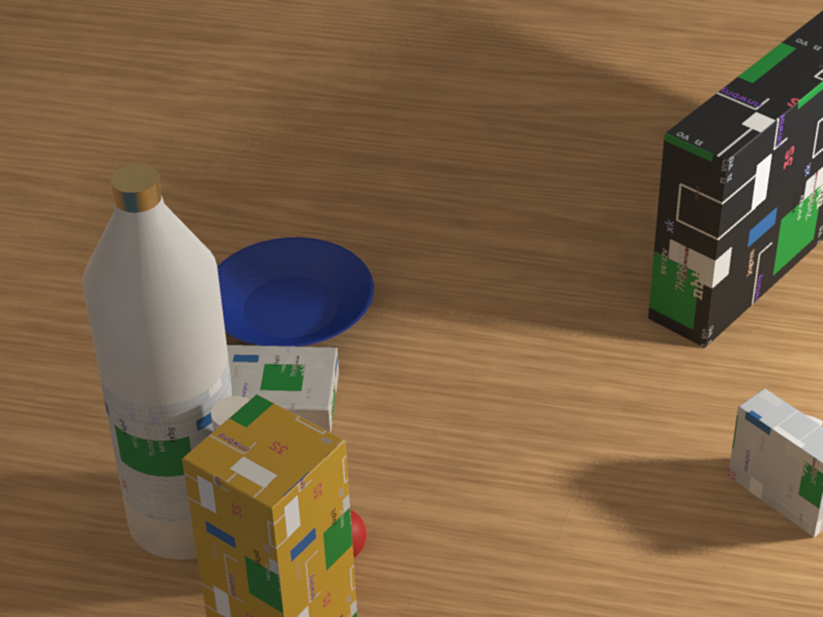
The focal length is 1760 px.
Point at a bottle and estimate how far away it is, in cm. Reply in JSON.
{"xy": [155, 354], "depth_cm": 113.7}
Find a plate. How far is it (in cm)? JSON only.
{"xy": [292, 291], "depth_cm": 148.5}
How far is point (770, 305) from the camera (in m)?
1.46
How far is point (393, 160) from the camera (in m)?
1.63
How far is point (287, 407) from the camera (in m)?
1.34
